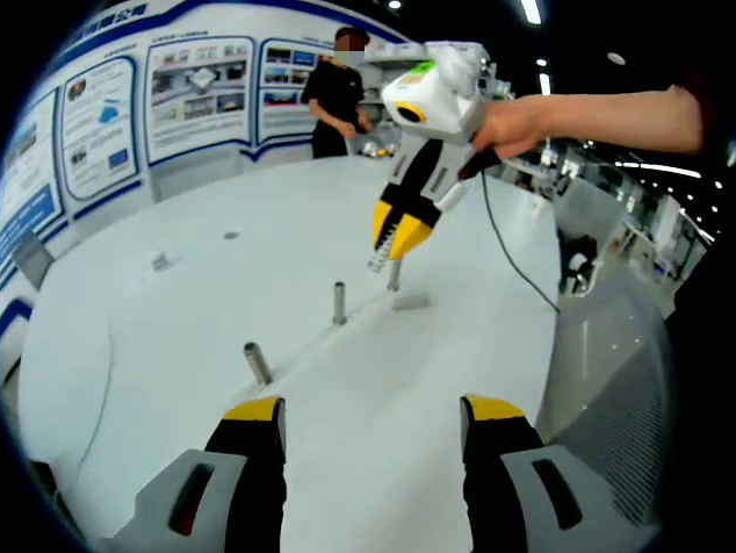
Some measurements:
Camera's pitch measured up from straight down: 54 deg
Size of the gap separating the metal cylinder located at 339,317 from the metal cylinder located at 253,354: 10 cm
